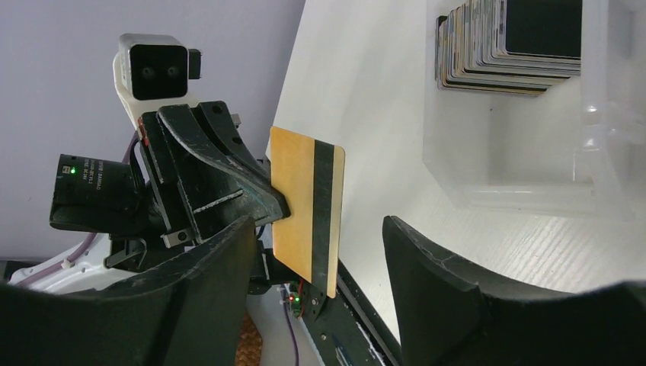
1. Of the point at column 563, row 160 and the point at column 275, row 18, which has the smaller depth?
the point at column 563, row 160
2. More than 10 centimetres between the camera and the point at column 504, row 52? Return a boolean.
true
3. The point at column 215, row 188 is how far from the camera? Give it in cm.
22.3 centimetres
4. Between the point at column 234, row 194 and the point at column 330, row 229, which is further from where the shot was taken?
the point at column 234, row 194
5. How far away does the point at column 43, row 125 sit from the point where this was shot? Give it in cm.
57.8 centimetres
